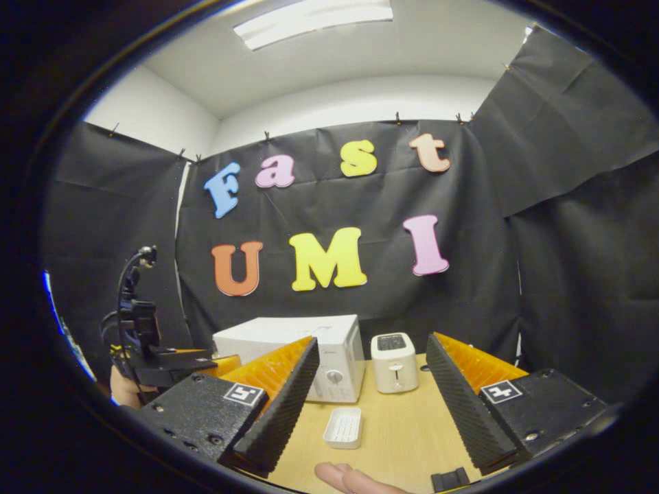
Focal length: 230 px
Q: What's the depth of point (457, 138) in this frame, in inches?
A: 40.1 in.
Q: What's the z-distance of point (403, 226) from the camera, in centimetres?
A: 100.9 cm.
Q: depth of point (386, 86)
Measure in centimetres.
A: 143.1 cm.
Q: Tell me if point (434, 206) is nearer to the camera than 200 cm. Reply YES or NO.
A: YES.
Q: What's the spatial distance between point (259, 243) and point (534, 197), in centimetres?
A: 134.6 cm.
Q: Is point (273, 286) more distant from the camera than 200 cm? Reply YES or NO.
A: NO.
